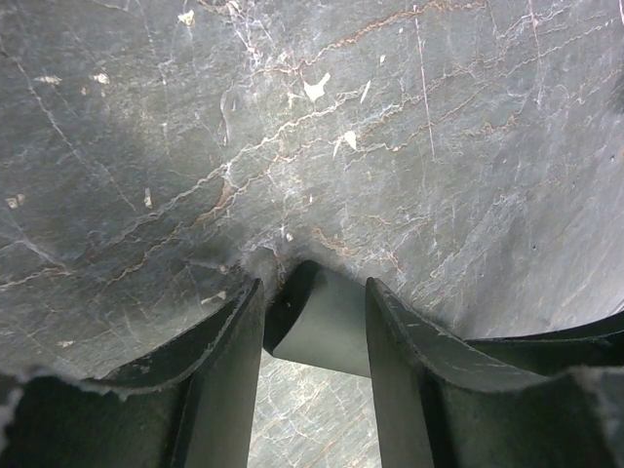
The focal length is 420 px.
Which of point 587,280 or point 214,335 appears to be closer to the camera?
point 214,335

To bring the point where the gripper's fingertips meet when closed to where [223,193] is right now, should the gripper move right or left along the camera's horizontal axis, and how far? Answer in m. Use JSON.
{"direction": "left", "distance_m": 0.028}

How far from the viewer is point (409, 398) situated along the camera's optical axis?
0.075 metres

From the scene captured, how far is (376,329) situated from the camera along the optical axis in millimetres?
114

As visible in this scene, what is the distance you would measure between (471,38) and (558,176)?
15.9 cm

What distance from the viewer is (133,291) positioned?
123 mm

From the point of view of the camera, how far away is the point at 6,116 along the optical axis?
0.296 feet

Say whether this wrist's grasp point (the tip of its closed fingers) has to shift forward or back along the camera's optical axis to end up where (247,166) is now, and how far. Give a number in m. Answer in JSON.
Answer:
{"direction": "back", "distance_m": 0.018}

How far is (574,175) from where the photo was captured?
0.308m

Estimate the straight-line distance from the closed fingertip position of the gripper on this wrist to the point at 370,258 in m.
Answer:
0.047

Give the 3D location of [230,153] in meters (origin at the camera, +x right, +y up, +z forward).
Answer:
(-0.024, 0.024, 0.126)

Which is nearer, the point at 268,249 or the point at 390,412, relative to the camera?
the point at 390,412

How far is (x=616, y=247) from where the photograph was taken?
466 mm

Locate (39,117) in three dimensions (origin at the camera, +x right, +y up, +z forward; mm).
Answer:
(-61, 26, 94)

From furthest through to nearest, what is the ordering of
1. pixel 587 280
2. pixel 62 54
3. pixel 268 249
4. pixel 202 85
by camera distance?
pixel 587 280 → pixel 268 249 → pixel 202 85 → pixel 62 54

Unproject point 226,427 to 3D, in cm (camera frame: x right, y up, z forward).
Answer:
(-1.7, -3.9, 8.5)

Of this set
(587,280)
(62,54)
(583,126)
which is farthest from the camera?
(587,280)

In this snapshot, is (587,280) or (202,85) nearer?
(202,85)

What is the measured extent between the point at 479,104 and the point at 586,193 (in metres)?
0.205

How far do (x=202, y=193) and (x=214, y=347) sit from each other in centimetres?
5.4

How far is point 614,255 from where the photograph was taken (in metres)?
0.477

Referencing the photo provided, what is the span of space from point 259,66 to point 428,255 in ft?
0.445

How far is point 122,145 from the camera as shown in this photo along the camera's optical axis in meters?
0.107

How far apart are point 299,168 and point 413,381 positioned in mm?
91

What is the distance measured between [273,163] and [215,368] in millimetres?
77

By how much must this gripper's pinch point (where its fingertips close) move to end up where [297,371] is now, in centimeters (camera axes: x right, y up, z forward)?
(-0.7, -4.1, 3.6)

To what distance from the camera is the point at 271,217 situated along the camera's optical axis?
145 mm
